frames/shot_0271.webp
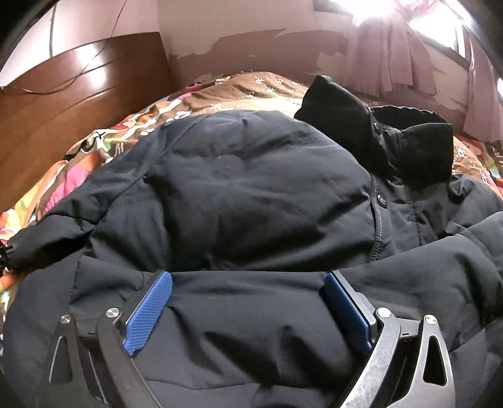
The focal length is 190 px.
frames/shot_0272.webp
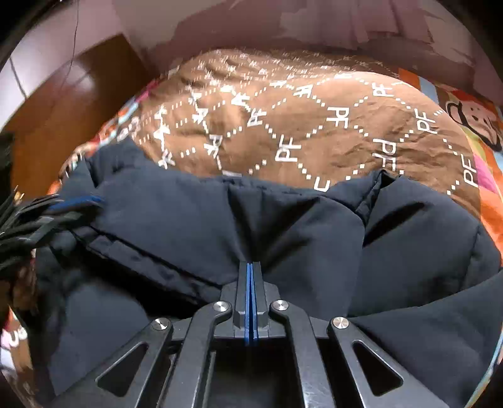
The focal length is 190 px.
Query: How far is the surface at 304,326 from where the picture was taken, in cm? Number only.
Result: 6.4
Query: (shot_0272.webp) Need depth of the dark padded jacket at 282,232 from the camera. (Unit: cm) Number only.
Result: 11.9
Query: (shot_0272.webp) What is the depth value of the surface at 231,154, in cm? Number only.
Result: 22.5
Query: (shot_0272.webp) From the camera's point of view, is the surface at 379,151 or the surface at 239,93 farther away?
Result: surface at 239,93
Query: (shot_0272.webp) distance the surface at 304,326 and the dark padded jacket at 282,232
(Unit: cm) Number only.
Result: 6.4
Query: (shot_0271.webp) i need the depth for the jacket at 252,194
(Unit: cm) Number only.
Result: 12.7
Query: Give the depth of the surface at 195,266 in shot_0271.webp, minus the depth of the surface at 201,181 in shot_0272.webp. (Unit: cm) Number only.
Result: -2.5
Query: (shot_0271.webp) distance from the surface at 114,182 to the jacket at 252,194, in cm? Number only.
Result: 12.4
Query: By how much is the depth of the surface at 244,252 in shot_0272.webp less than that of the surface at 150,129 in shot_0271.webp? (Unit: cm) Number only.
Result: 28.6
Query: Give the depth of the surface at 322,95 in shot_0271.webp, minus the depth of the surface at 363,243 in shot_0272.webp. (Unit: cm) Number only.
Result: 7.1
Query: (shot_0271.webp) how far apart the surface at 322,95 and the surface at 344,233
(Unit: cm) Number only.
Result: 16.3
